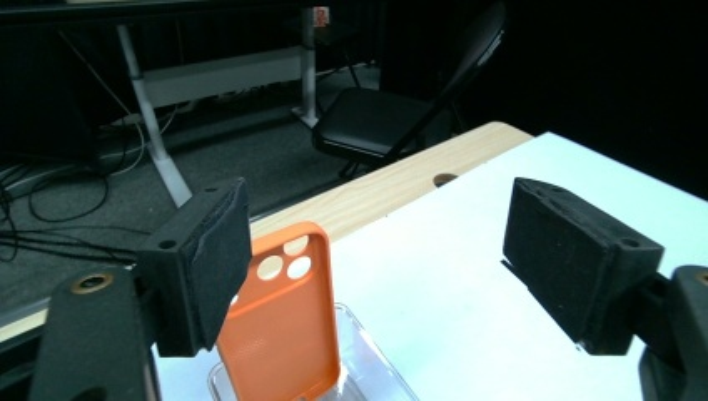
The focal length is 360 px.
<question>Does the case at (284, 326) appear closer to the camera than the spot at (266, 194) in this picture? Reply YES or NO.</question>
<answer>YES</answer>
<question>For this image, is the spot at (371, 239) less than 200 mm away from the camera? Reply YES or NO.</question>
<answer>NO</answer>
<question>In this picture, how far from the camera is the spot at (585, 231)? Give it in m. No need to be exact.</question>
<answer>about 0.08 m</answer>
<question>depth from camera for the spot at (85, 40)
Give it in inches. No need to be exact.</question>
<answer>about 54 in</answer>
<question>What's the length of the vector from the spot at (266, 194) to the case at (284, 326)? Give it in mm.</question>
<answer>about 1241 mm</answer>
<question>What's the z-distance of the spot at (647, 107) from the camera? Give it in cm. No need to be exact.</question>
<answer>about 67 cm</answer>
